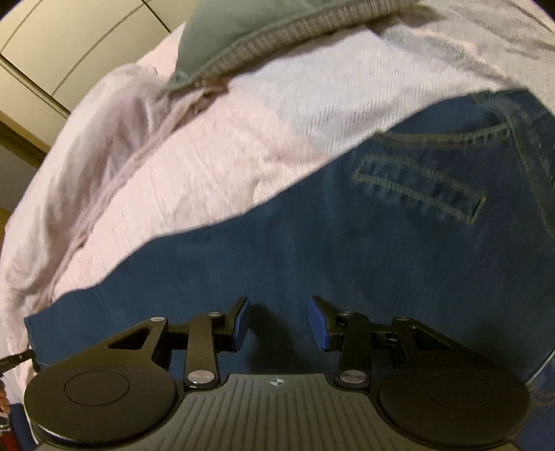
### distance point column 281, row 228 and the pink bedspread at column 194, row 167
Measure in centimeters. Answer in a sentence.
The estimated distance from the pink bedspread at column 194, row 167 to point column 281, row 228 is 13.2 cm.

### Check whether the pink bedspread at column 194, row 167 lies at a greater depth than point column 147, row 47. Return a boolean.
False

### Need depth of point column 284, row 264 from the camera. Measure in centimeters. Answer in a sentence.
Measured from the camera, point column 284, row 264 is 16.7 cm away.

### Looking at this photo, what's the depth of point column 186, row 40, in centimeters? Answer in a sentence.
Point column 186, row 40 is at a depth of 24.4 cm.

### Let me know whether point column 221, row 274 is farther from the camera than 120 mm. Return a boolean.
True

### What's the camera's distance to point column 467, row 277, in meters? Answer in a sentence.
Measured from the camera, point column 467, row 277 is 0.116 m away.

